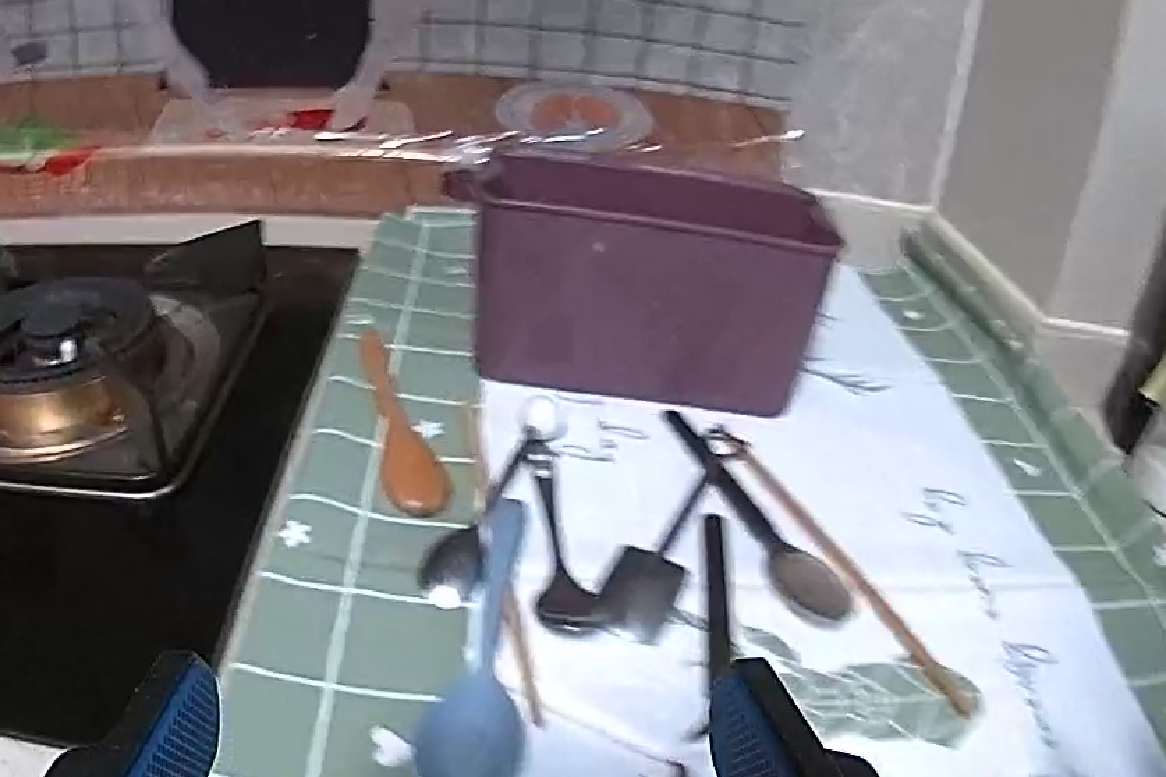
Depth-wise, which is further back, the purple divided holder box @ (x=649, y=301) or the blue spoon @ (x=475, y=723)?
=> The purple divided holder box
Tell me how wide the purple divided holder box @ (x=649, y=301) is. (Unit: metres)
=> 0.181 m
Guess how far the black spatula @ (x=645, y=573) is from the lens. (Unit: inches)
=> 13.4 in
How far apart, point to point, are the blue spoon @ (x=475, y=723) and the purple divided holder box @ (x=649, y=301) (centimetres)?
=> 23.7 cm
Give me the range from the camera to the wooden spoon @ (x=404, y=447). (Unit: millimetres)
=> 405 mm
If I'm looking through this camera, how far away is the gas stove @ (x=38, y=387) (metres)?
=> 0.383 m
